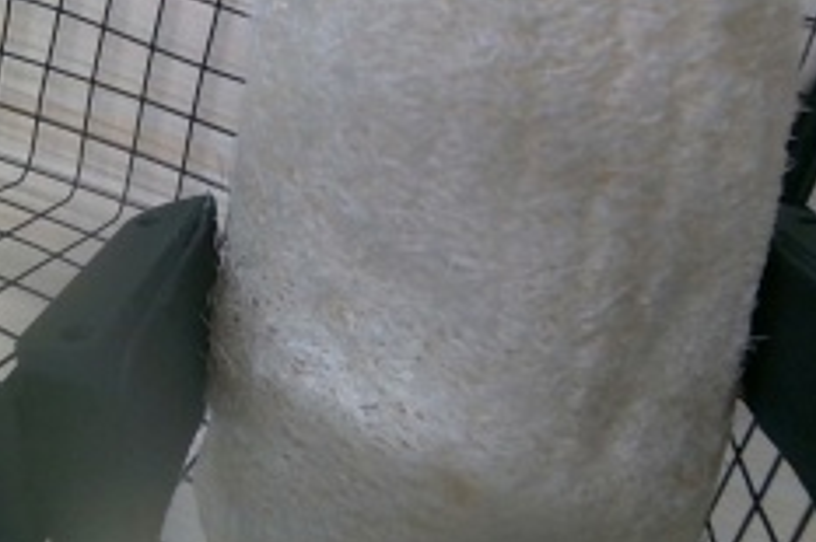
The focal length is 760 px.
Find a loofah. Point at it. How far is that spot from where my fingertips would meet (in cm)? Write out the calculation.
Where the fingertips would meet: pixel (458, 243), depth ≈ 11.2 cm
Loofah: pixel (520, 99), depth ≈ 6.4 cm
Forward = object depth - fingertip depth = 6.4 - 11.2 = -4.8 cm
Right of the fingertips ≈ 0.1 cm
Down from the fingertips ≈ -1.5 cm
Total distance = √(forward² + right² + down²) = √((-4.8)² + 0.1² + (-1.5)²) = 5.0 cm
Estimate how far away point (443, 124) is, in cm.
6.5
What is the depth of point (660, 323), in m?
0.071
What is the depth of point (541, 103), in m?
0.064
